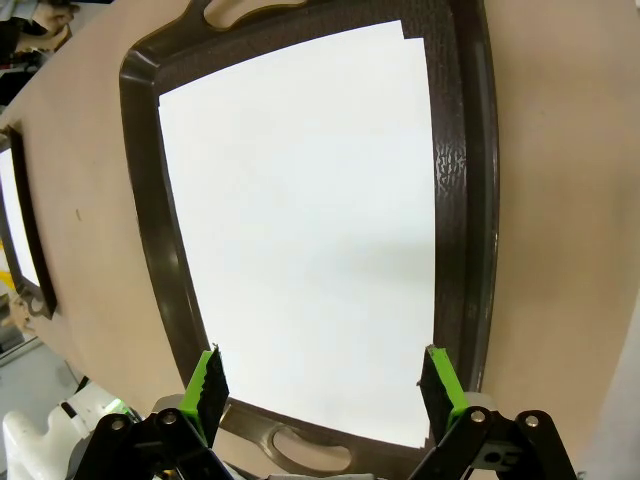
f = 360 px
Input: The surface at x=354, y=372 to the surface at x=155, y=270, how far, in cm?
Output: It comes to 20.0 centimetres.
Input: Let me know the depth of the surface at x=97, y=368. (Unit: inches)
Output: Estimated at 22.5 inches.
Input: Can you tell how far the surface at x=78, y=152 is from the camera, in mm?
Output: Looks like 374 millimetres.
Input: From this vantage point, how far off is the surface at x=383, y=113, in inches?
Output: 7.8 inches.
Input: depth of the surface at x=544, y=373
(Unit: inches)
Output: The camera is 8.0 inches from the surface at x=544, y=373.
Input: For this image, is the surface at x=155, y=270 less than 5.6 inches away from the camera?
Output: no
